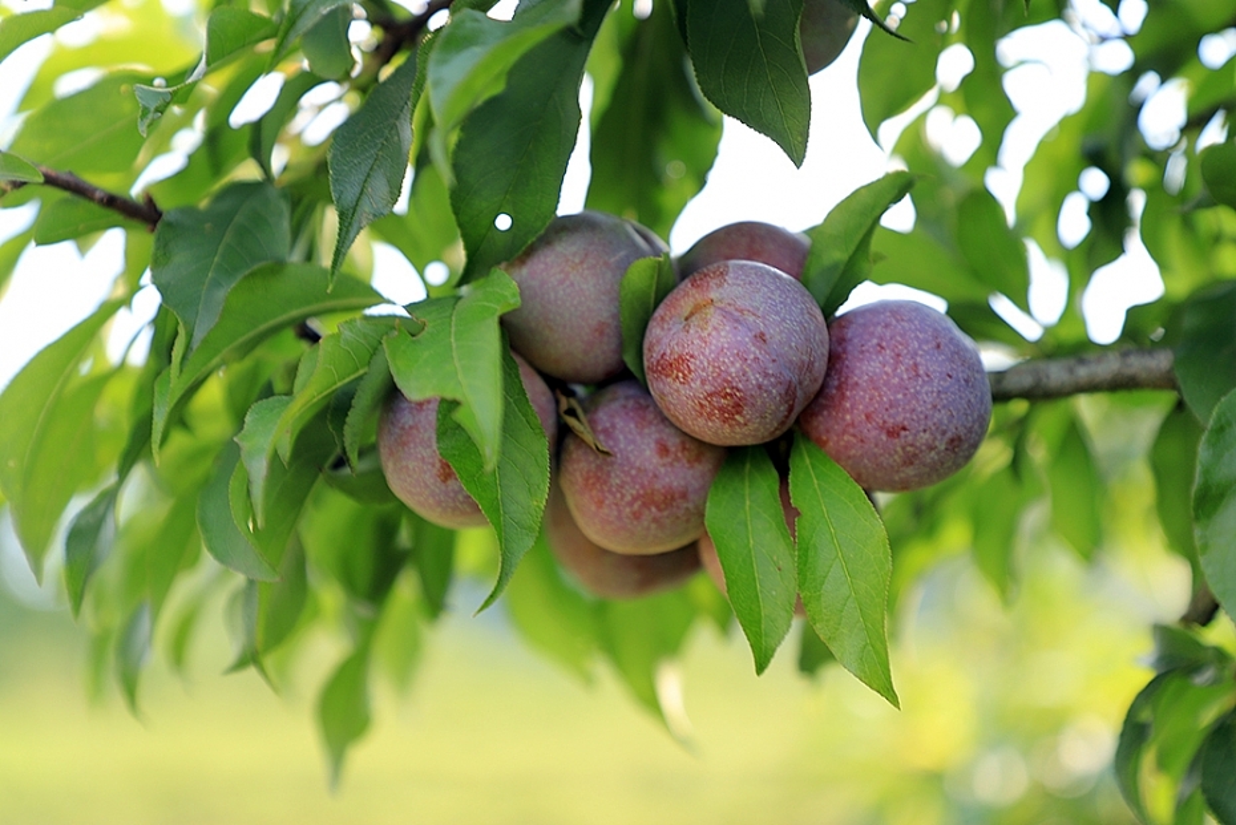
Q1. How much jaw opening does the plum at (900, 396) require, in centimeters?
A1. Approximately 4.9 cm.

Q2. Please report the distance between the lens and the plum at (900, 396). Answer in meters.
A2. Estimated at 0.415 m.

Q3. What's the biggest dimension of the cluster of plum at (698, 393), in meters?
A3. About 0.157 m, I think.

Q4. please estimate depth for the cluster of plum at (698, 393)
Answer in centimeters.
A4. The camera is 40.3 cm from the cluster of plum at (698, 393).

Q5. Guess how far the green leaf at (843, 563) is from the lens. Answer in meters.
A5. I'd estimate 0.388 m.

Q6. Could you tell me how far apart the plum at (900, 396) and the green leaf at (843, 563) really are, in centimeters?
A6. Approximately 5.2 cm.

